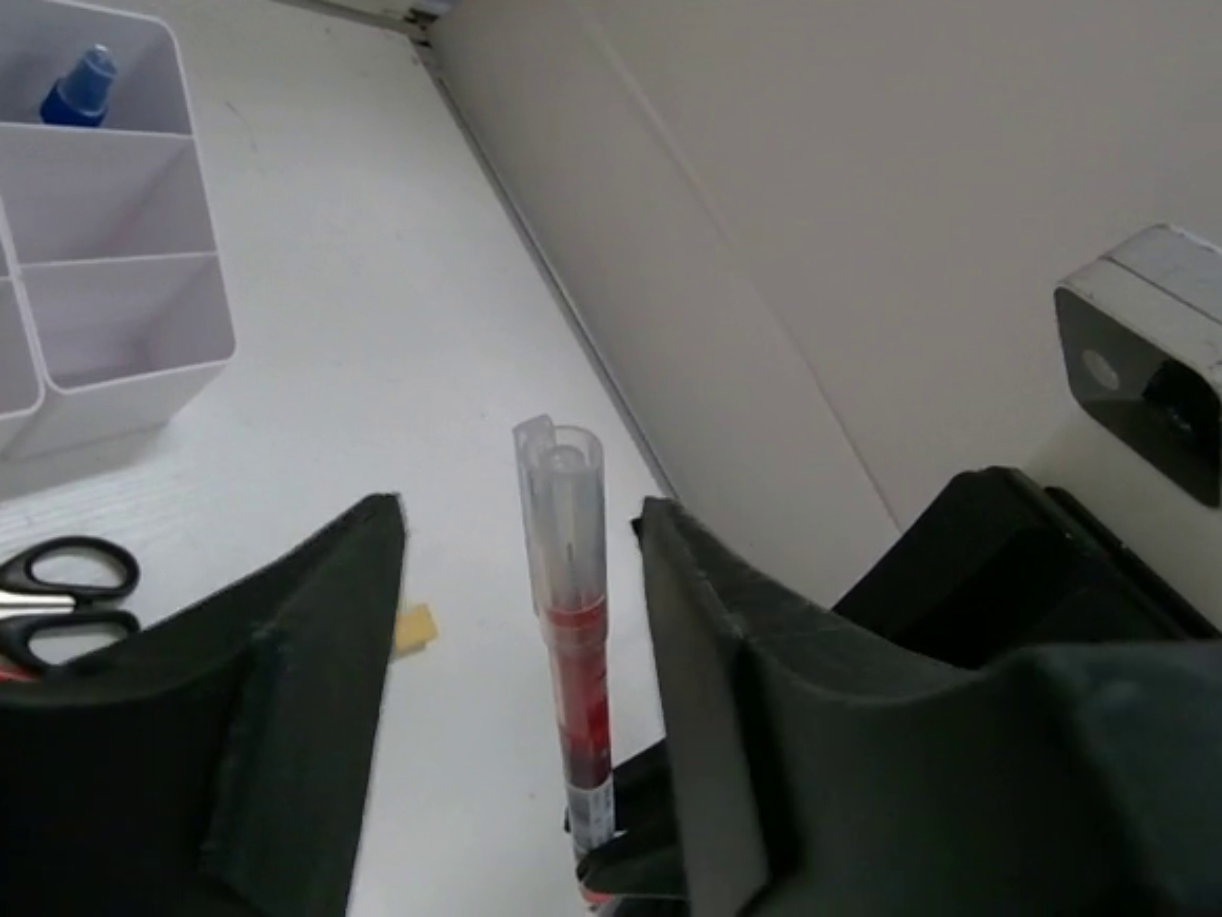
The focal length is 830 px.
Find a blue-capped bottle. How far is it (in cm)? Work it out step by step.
Position in the image: (76, 100)
Opposite edges: (58, 80), (109, 93)
Size in the image = √((109 − 58)² + (93 − 80)²) = 53 px
Physical size ≈ 2.1 cm
Distance from the camera = focal length × physical size / size in the image = 830 × 2.1 / 53 = 32.9 cm
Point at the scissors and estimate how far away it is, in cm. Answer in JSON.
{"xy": [11, 606], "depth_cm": 34.5}
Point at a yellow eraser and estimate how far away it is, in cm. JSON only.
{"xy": [414, 631], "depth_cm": 48.0}
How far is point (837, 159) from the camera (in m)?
0.71
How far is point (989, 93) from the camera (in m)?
0.64
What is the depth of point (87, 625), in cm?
36.6
